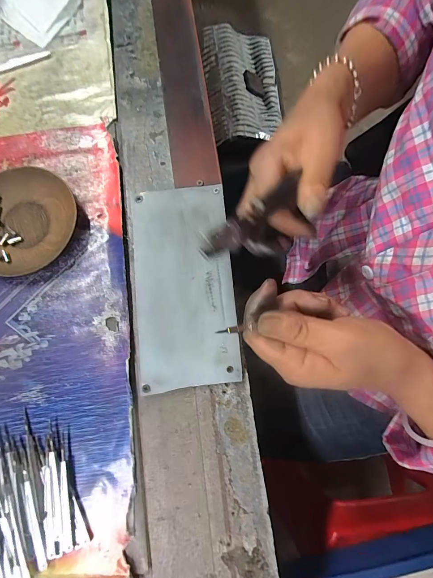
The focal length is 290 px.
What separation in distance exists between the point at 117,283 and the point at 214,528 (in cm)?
23.5

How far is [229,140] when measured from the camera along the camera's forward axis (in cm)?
99.1

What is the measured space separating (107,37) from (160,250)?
0.283m

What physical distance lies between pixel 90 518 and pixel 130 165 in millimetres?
346

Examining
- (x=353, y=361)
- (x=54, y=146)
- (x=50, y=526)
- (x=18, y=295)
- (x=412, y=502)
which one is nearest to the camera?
(x=353, y=361)

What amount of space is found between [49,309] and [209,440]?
0.199 meters

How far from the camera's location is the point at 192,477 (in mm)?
233

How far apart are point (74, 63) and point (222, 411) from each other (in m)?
0.429

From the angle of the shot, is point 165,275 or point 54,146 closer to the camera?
point 165,275

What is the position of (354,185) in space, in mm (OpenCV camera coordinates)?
(166, -122, 375)

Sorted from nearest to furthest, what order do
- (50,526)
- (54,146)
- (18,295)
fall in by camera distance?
(50,526) → (18,295) → (54,146)

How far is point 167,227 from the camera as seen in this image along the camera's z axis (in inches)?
11.60

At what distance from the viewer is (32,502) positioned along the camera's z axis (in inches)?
8.47

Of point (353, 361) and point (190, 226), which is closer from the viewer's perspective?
point (353, 361)

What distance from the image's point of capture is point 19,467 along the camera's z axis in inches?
8.92

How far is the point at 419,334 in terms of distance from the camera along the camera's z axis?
0.242 m

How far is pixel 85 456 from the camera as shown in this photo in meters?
0.235

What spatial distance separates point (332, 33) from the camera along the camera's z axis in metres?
1.249

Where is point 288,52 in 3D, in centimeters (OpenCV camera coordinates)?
(26.8, -88.8, 122.9)

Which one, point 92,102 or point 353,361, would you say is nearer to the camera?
point 353,361

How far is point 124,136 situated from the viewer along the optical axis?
13.24 inches

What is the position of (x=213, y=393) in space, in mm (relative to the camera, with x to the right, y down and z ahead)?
(-3, 98, 255)

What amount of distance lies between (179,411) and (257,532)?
0.385ft
